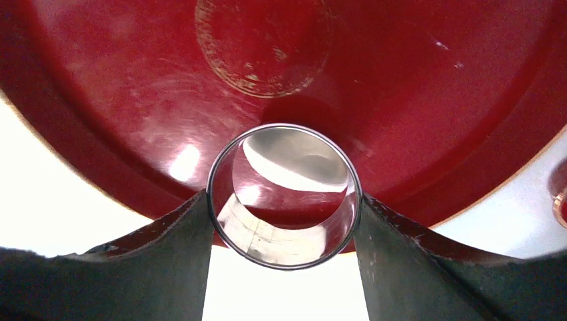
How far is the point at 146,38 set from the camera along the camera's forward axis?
0.508ft

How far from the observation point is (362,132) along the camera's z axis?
174mm

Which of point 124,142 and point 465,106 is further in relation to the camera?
point 124,142

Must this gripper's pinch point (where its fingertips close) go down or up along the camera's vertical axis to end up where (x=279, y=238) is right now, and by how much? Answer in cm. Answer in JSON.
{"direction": "down", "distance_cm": 2.1}

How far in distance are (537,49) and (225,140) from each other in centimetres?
17.3

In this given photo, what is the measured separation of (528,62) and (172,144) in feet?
0.678

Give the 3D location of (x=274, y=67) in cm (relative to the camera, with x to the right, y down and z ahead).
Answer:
(-0.6, -5.1, 15.7)

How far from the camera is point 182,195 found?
0.219 meters

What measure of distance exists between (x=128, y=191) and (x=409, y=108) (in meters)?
0.195

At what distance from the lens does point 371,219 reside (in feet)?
0.370

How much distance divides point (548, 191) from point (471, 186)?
63mm

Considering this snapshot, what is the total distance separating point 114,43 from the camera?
0.158m

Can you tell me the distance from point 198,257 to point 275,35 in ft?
0.367

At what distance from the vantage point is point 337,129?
0.174 metres

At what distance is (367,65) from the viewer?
151mm

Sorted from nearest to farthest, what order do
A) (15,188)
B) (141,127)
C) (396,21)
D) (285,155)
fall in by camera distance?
(396,21) < (285,155) < (141,127) < (15,188)

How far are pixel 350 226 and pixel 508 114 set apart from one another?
0.111 m

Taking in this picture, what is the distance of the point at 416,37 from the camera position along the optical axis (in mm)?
141

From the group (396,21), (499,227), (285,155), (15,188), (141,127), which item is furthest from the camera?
(15,188)

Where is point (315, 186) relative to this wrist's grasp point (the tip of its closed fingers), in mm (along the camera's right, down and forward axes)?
(19, -2, 25)

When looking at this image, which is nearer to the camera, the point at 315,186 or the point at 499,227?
the point at 315,186

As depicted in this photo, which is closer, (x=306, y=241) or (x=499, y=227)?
(x=306, y=241)

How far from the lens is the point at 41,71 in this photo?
167 millimetres

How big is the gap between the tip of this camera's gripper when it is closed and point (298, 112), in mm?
52

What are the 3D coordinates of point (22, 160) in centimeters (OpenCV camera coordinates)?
(-20.5, -0.1, 22.1)

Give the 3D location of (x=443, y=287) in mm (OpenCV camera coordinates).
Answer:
(34, 27, 62)

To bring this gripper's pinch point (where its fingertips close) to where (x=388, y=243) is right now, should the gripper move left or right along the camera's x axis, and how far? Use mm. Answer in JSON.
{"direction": "right", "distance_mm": 34}
